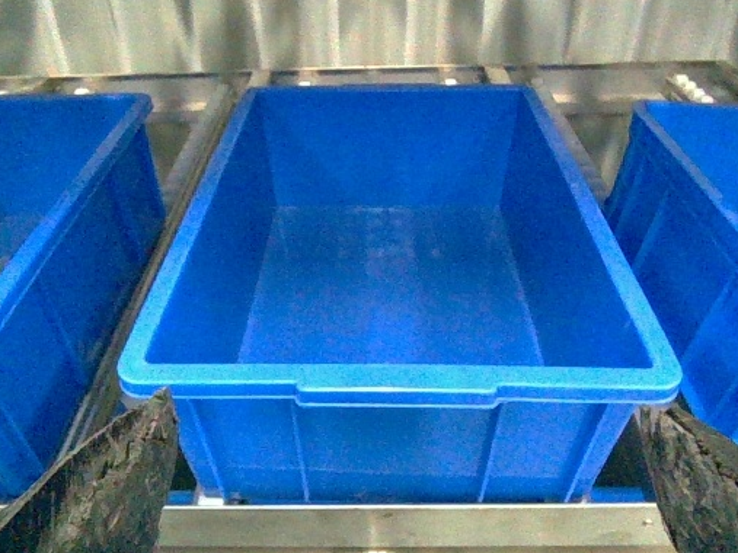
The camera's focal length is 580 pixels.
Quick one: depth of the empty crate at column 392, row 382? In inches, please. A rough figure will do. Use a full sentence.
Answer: From where the picture was taken, the empty crate at column 392, row 382 is about 14 in away.
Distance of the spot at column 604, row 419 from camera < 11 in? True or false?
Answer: false
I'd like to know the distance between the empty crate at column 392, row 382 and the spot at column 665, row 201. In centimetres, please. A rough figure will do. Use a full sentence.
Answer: The Euclidean distance from the empty crate at column 392, row 382 to the spot at column 665, row 201 measures 40 cm.
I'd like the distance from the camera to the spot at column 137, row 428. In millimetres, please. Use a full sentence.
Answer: The z-distance from the camera to the spot at column 137, row 428 is 87 mm.
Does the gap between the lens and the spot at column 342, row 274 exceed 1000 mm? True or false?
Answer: false
